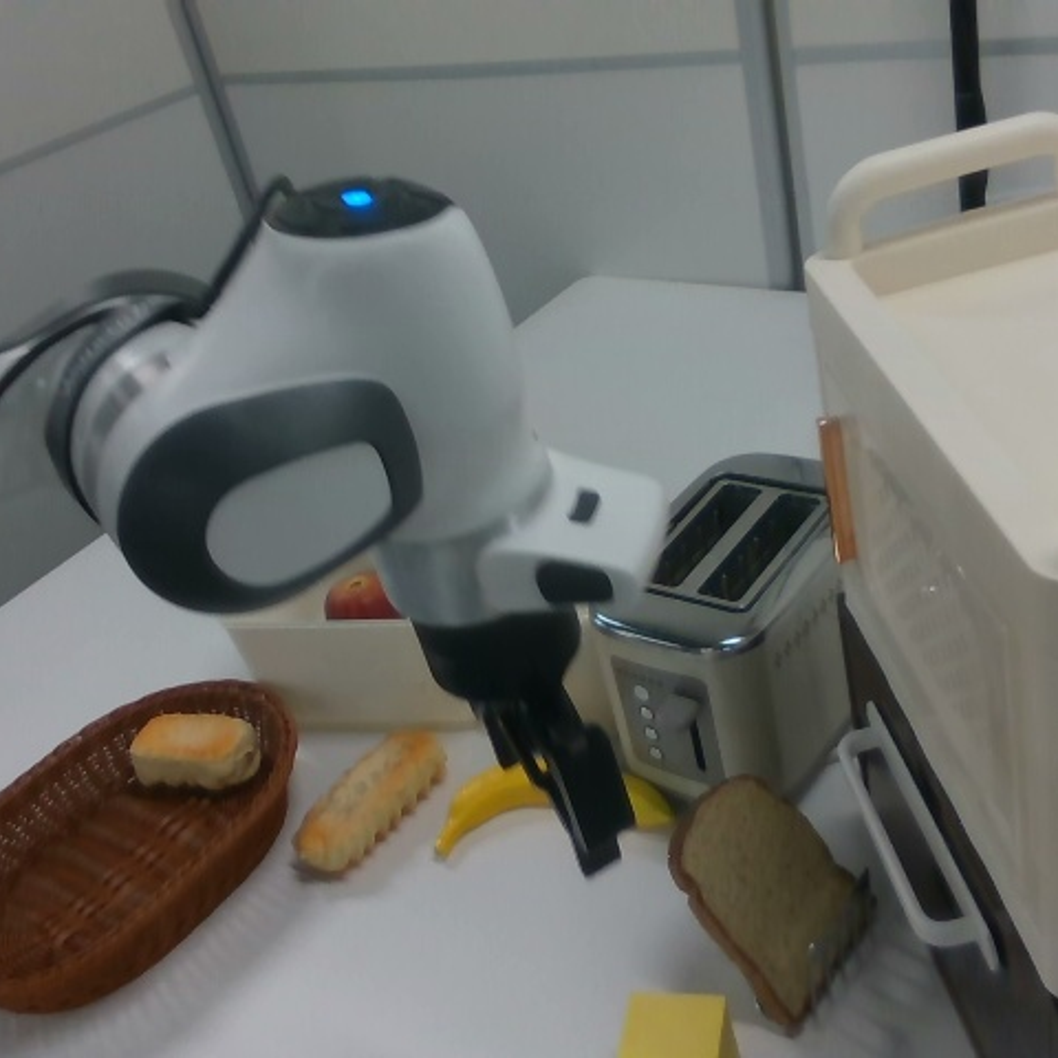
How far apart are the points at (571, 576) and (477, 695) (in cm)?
9.0
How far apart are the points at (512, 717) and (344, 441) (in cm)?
20.6
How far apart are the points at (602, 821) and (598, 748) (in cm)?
4.4
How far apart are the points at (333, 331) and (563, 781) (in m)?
0.24
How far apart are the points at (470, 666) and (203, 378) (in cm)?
18.8
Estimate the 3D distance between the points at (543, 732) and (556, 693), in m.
0.02
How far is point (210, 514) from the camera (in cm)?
46.7
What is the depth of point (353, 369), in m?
0.49
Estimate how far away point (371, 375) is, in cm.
49.1
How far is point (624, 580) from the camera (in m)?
0.55
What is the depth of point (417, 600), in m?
0.57
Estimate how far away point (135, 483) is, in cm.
46.8
